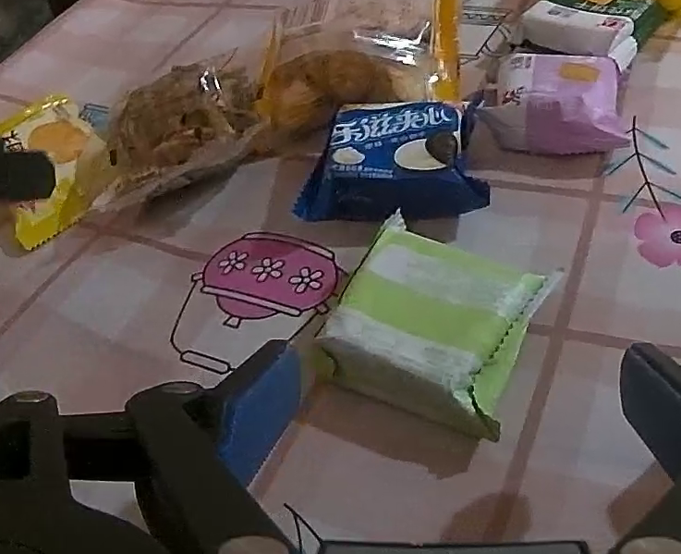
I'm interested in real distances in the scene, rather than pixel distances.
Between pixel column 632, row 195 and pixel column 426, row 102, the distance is 89 mm.
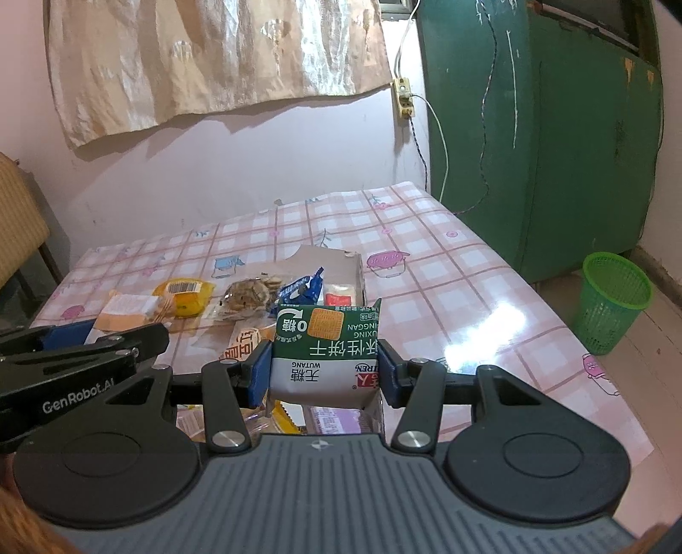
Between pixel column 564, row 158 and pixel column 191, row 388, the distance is 896 mm.
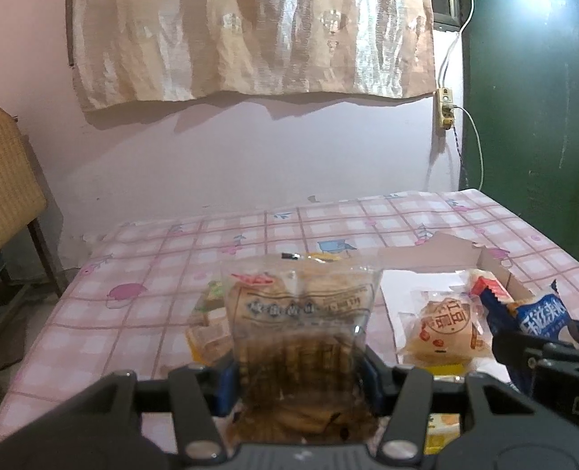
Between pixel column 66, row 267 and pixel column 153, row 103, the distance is 734 mm.
